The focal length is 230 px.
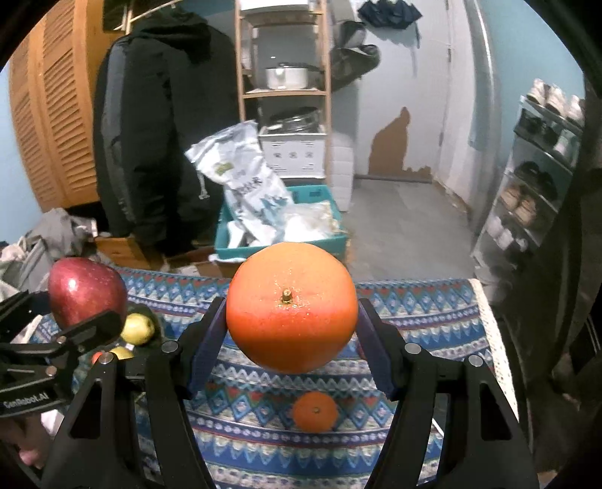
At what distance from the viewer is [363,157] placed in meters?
1.534

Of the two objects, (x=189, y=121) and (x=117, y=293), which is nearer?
(x=117, y=293)

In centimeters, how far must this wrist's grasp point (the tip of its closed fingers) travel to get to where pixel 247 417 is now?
27.0

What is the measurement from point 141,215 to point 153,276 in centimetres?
24.0

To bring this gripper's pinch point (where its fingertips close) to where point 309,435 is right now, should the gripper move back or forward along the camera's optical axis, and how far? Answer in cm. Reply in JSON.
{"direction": "forward", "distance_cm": 12.1}

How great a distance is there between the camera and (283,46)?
2.386 ft

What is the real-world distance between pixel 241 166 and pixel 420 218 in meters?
1.120

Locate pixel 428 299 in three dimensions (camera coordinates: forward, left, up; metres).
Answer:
(0.395, -0.274, -0.111)

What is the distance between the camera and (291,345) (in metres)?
0.089

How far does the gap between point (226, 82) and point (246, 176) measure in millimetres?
383

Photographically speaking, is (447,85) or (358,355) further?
(447,85)

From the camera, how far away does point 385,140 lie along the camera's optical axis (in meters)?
1.434

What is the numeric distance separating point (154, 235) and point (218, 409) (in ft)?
1.873

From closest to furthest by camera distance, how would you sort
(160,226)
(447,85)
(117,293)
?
(117,293), (160,226), (447,85)

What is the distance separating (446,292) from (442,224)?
102.2cm

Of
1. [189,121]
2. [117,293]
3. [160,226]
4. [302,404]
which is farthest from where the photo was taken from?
[160,226]

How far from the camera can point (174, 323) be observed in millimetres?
402

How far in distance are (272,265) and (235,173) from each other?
1.806 feet

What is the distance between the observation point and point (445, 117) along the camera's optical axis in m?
1.239

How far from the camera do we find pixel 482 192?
99.1cm

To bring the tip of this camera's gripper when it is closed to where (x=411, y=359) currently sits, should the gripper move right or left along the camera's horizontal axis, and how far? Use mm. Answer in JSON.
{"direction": "right", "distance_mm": 40}

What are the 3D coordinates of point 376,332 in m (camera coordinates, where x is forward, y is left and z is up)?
(0.083, -0.034, -0.035)

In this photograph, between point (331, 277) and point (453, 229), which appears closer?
point (331, 277)

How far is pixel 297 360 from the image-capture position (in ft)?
0.300

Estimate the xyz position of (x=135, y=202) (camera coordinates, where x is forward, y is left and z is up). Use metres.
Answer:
(0.571, 0.463, 0.120)

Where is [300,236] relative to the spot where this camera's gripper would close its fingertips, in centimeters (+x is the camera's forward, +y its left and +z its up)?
(48.7, -2.4, 5.5)

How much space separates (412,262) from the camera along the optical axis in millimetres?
988
